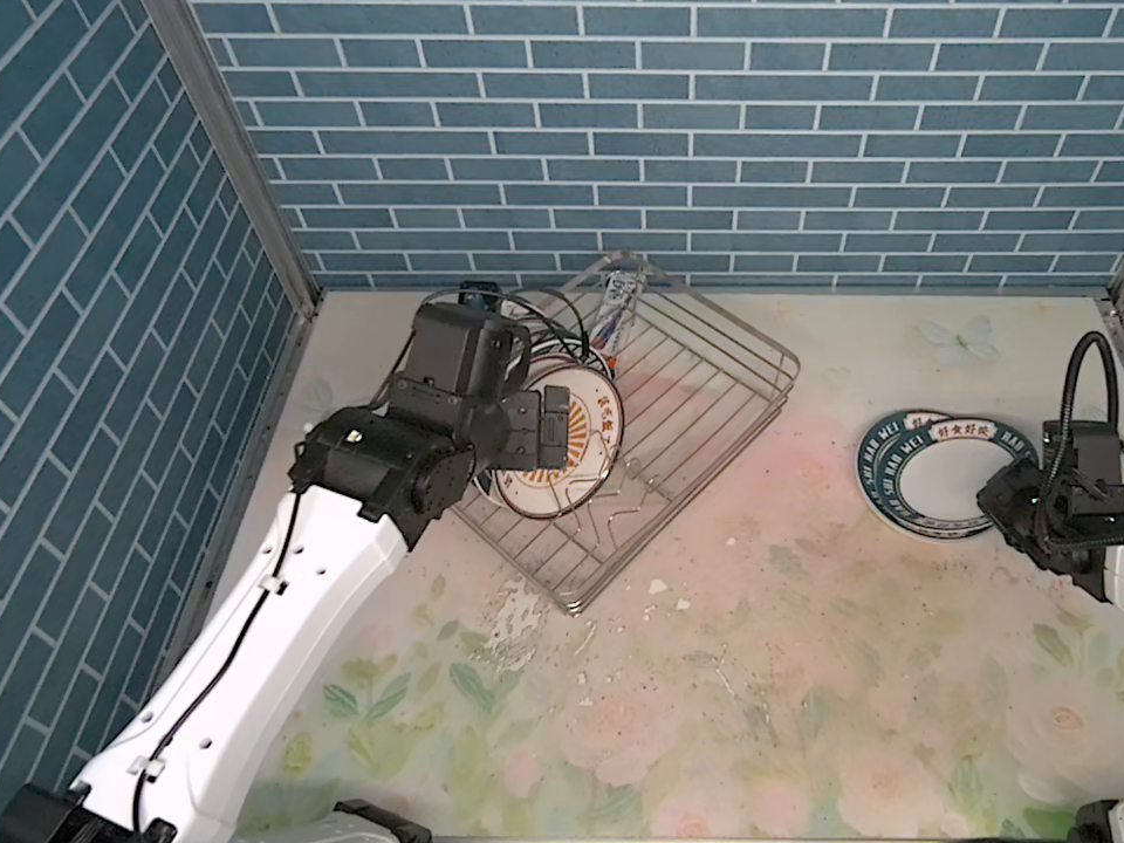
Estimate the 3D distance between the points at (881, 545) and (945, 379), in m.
0.281
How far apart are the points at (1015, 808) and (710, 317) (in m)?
0.618
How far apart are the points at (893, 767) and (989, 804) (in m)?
0.091
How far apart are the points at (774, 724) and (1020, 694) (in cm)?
25.6
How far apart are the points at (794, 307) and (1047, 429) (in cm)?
52.4
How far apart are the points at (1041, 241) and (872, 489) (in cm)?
47.6
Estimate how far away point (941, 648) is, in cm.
90.6
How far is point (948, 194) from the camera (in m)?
1.145
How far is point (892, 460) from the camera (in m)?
1.032
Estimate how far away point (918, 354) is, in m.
1.184
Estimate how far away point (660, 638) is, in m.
0.913
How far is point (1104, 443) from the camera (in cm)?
73.0
